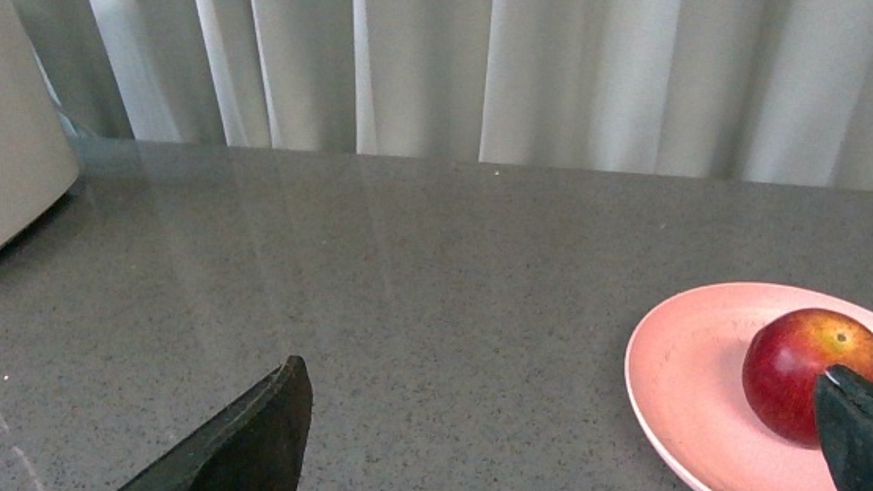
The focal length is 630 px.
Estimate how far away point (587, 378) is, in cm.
43.6
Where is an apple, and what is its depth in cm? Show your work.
Position in the image: (799, 365)
Opposite edges: (756, 415), (864, 326)
Size in the image = √((864 - 756)² + (415 - 326)²) = 140 px
Physical size ≈ 8.1 cm
Distance = focal length × physical size / size in the image = 630 × 8.1 / 140 = 36.5 cm
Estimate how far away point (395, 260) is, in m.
0.572
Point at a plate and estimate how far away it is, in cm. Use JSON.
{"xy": [689, 392], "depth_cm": 41.9}
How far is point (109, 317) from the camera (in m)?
0.499
